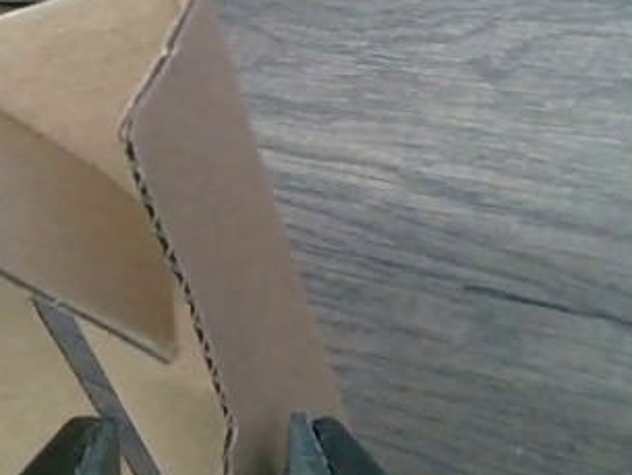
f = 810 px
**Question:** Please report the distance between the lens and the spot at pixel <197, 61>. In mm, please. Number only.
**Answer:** 85

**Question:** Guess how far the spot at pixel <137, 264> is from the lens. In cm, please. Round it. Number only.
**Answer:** 10

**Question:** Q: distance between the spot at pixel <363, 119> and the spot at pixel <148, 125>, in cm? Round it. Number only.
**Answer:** 18

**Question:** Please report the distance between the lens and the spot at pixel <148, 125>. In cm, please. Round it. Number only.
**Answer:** 7

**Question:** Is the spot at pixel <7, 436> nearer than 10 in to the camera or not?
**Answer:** yep

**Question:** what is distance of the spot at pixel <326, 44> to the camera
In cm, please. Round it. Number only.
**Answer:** 27

